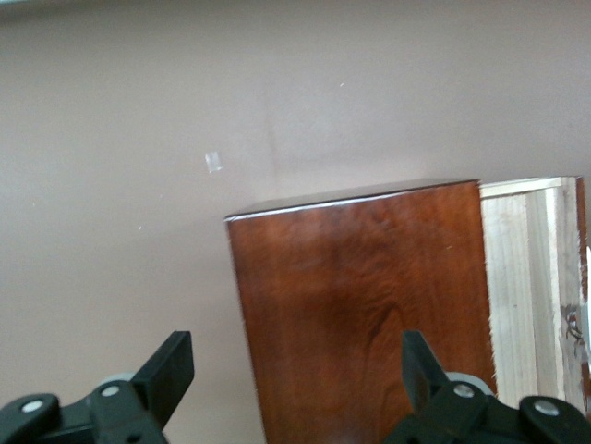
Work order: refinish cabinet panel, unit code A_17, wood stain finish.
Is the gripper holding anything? No, there is nothing between its open fingers.
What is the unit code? A_17
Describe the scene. A glossy reddish-brown piece of furniture stands against a plain greyish-beige wall, with a pale part showing at its right side. Two black gripper fingers reach in from the bottom of the view. A small whitish patch is on the wall.
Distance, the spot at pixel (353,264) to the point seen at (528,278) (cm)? The 3D distance between the spot at pixel (353,264) and the point seen at (528,278) comes to 25.1 centimeters.
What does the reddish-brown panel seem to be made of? Varnished or stained wood
